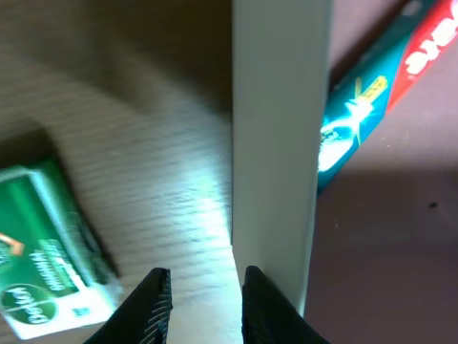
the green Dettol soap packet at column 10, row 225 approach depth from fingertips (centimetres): 3.5
